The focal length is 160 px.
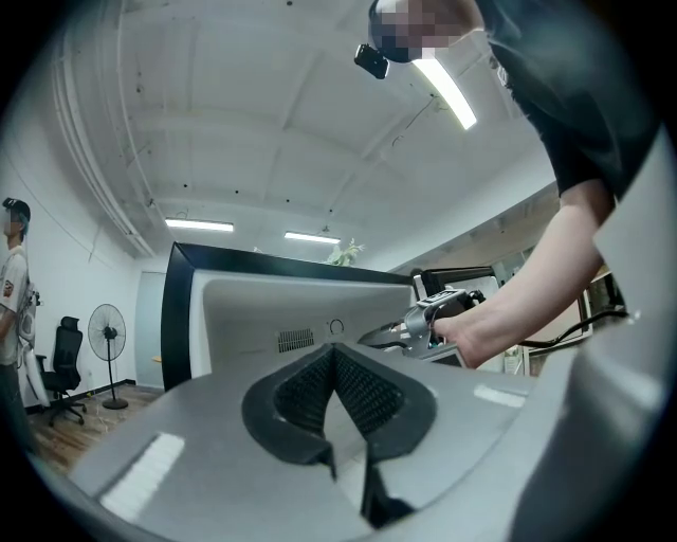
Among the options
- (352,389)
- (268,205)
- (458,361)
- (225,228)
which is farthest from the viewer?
(268,205)

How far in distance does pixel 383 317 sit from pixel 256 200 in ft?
12.774

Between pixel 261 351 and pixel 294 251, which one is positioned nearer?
pixel 261 351

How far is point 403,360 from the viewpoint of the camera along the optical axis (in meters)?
0.080

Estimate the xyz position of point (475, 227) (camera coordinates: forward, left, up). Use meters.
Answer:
(2.818, -3.037, 0.952)

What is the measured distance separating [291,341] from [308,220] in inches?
170.44

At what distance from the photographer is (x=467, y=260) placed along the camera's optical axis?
378.5cm

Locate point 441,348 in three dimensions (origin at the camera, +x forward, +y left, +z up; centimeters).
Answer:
(12.7, -9.8, -7.5)

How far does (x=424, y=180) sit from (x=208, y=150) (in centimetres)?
441.4

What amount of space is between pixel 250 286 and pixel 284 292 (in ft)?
0.145

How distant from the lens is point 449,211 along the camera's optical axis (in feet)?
10.736

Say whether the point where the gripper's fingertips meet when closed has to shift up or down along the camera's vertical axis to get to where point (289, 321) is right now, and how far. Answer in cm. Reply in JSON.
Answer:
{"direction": "down", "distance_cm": 6.6}

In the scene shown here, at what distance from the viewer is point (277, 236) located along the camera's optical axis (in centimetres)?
461.6

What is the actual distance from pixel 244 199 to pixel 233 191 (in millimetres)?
336

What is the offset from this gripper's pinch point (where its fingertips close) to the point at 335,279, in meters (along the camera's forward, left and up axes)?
(0.092, 0.010, 0.041)

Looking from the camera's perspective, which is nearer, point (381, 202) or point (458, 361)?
point (458, 361)

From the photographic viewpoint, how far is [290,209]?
3779 millimetres

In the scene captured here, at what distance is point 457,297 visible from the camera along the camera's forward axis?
7.66 inches

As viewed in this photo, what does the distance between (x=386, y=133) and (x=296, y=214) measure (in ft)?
9.084

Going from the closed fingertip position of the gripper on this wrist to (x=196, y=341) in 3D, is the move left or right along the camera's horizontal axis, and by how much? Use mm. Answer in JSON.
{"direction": "left", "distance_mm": 115}

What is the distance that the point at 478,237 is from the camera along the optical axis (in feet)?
10.858

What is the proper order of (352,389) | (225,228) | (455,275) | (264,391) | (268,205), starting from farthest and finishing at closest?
1. (268,205)
2. (225,228)
3. (455,275)
4. (352,389)
5. (264,391)

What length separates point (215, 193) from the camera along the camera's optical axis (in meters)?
2.729

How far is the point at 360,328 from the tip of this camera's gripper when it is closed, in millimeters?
353

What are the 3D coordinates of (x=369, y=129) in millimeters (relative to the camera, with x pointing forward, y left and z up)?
(2220, -557, 2444)

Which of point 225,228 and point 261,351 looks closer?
point 261,351

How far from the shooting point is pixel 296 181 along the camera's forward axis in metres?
3.068
